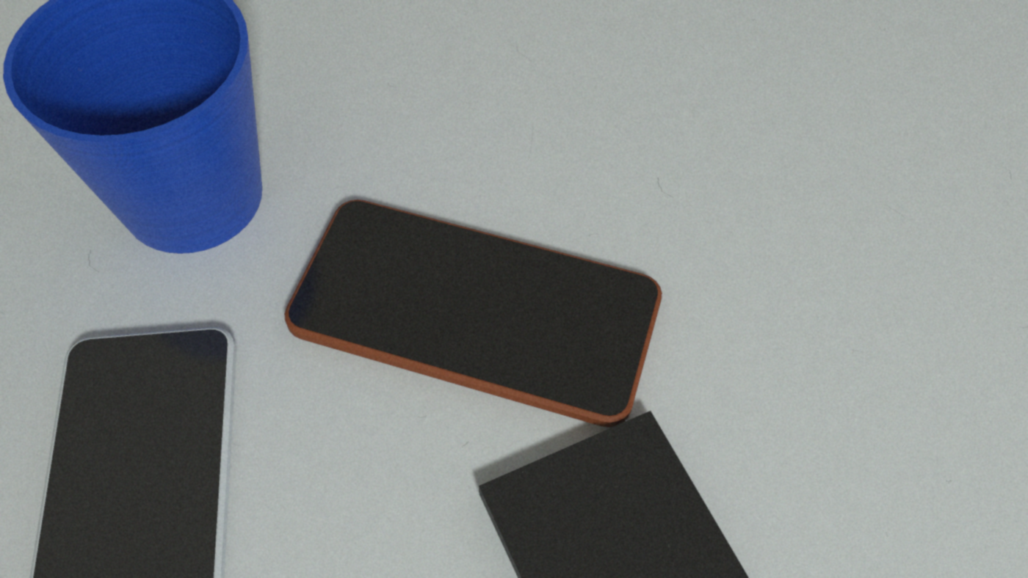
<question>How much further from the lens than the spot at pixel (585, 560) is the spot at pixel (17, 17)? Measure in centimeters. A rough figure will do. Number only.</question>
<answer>16</answer>
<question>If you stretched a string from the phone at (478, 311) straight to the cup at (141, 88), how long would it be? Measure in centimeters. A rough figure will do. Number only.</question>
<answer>18</answer>
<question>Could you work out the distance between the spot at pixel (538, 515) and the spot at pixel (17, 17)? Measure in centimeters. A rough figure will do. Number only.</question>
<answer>38</answer>
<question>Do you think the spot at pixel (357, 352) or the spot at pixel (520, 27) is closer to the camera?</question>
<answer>spot at pixel (357, 352)</answer>
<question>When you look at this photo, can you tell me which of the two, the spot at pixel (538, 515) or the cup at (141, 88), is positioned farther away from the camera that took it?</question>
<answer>cup at (141, 88)</answer>
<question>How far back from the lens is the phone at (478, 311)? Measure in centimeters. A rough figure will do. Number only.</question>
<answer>41</answer>
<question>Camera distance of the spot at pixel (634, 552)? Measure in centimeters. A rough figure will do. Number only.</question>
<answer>35</answer>
